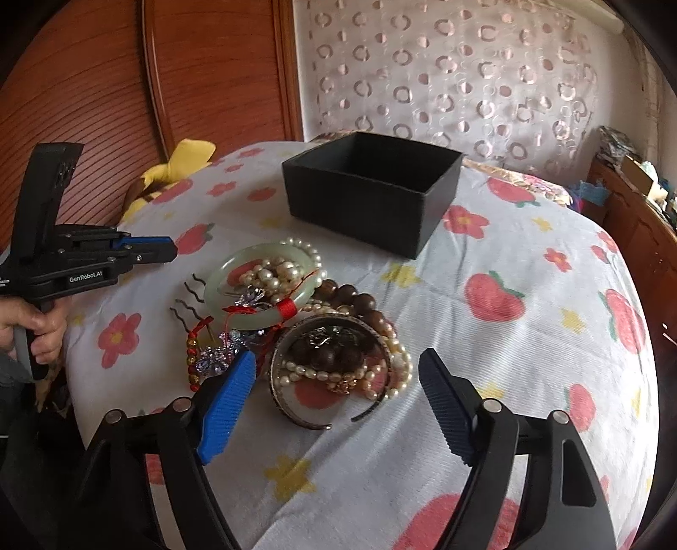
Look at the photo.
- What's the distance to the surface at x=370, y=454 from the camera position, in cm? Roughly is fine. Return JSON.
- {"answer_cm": 10}
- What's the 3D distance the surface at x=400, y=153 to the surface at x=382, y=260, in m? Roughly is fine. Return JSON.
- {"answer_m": 0.14}
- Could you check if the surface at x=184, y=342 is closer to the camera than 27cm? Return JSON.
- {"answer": true}
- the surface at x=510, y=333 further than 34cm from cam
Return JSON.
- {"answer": false}
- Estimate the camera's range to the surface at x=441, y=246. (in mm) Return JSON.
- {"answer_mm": 204}
